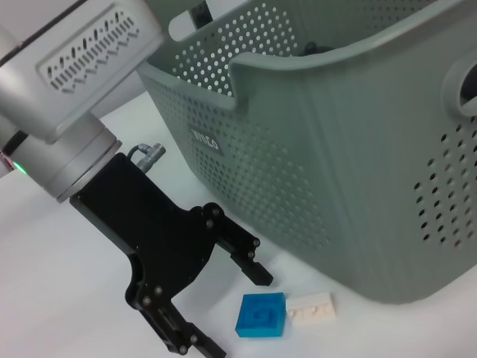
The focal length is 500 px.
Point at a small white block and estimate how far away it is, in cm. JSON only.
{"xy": [309, 308], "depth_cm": 34.5}
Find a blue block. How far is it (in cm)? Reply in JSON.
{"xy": [262, 310], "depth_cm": 35.9}
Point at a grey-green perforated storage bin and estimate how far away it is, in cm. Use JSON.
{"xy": [341, 150], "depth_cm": 25.3}
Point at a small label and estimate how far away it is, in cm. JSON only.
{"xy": [208, 139], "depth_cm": 39.3}
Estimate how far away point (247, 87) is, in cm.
27.2
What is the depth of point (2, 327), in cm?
47.7
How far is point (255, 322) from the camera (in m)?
0.352
